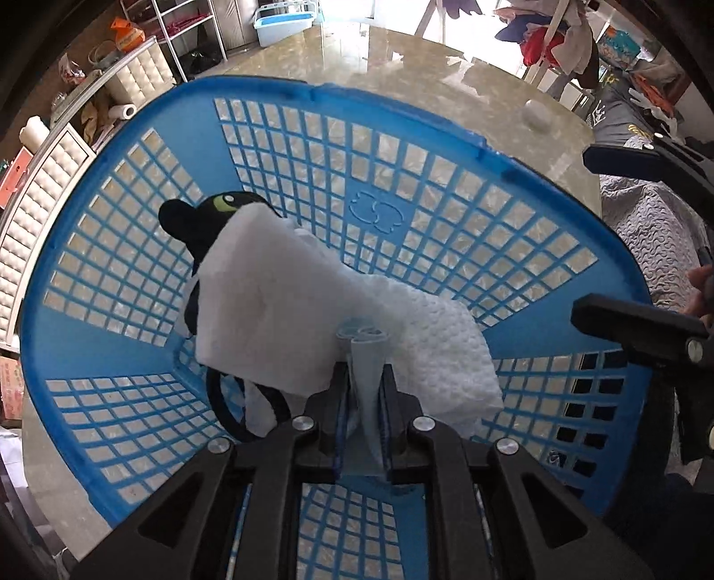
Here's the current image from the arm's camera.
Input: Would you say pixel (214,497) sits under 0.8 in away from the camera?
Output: No.
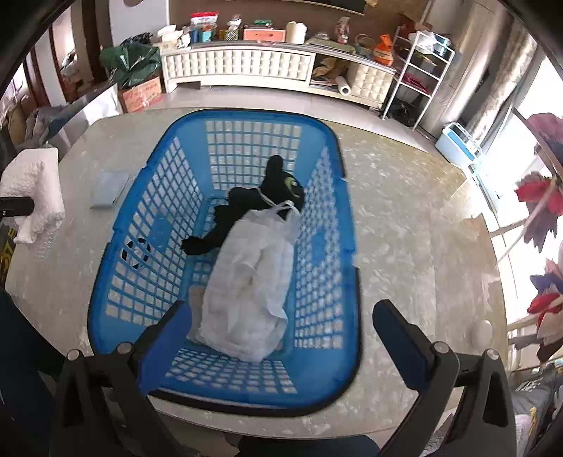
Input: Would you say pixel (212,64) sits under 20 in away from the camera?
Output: No.
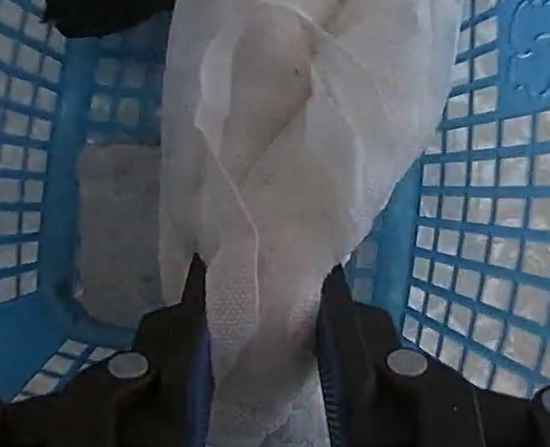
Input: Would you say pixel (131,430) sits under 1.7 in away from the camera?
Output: No.
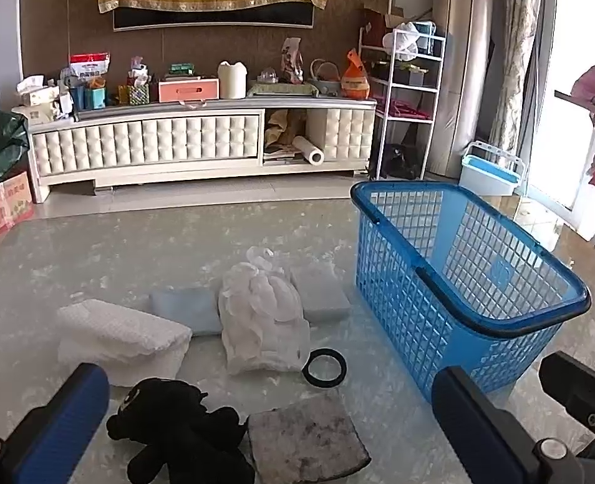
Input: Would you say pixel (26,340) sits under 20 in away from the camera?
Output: Yes.
